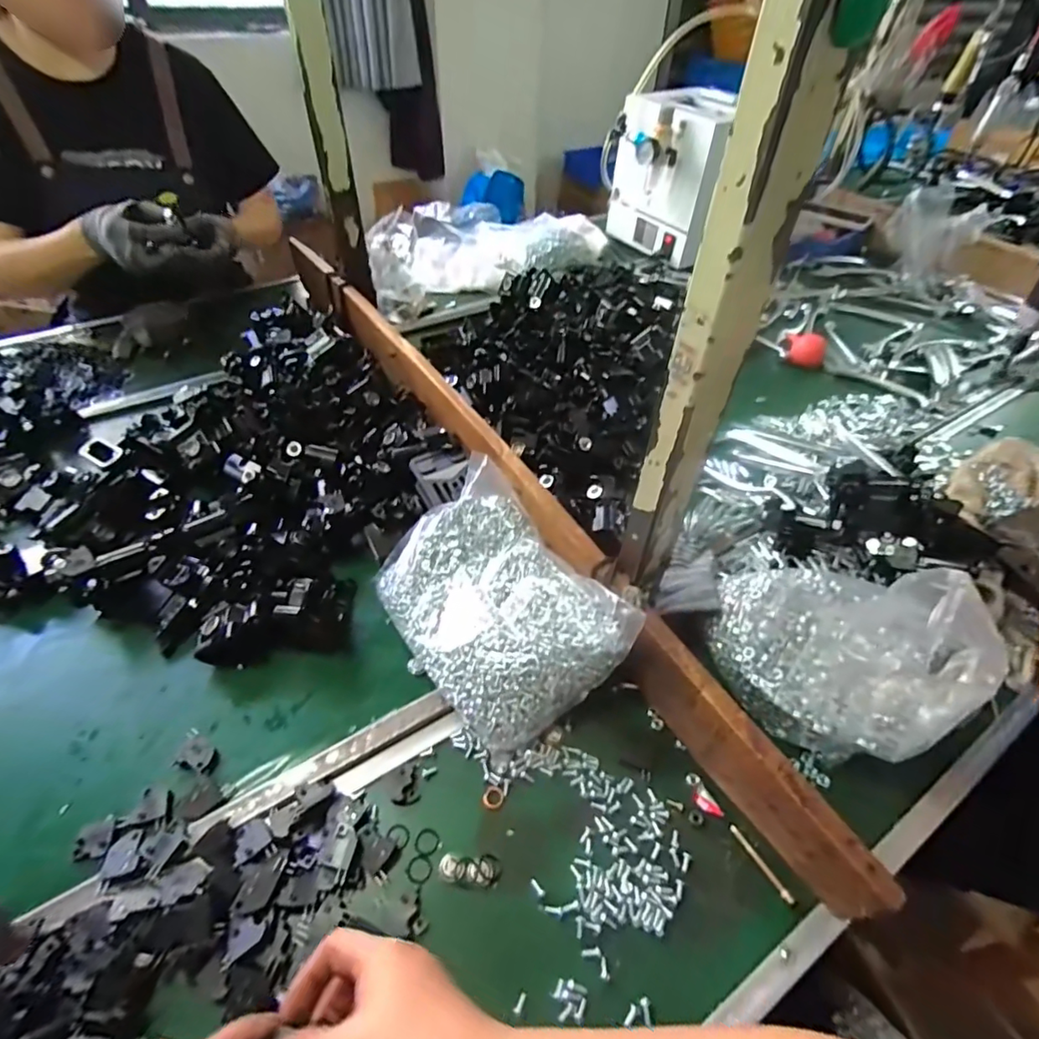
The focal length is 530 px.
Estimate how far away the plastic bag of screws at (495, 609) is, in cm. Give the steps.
Endpoints: (410, 529), (581, 702)
Real span ~ 22.4 cm
Apparent span = sqrt((581 - 410)**2 + (702 - 529)**2) = 243 px
Depth = focal length * real span / apparent span = 530 * 22.4 / 243 = 48.9 cm
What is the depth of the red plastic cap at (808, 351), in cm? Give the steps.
Endpoints: (785, 350), (826, 350)
Real span ~ 6.7 cm
Apparent span = 826 - 785 = 41 px
Depth = focal length * real span / apparent span = 530 * 6.7 / 41 = 86.6 cm
